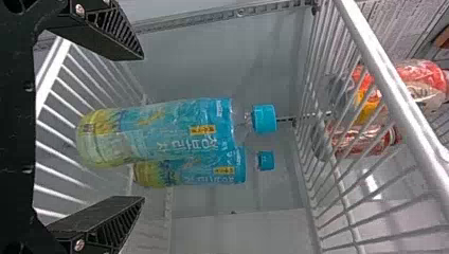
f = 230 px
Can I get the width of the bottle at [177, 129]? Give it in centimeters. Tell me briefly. A gripper closing on the bottle at [177, 129] needs an opening of about 5.9 centimeters.
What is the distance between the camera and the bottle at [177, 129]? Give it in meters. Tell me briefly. The range from the camera to the bottle at [177, 129] is 0.227 meters.
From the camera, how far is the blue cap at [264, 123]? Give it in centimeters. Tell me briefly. Seen from the camera, the blue cap at [264, 123] lies at a depth of 23.9 centimeters.
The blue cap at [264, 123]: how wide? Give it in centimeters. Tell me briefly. The blue cap at [264, 123] is approximately 2.4 centimeters in width.
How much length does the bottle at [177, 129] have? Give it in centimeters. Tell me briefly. In the real world, the longest dimension of the bottle at [177, 129] is about 20.7 centimeters.
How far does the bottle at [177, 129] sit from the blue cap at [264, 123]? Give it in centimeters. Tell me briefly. distance from the blue cap at [264, 123] to the bottle at [177, 129] is roughly 8.8 centimeters
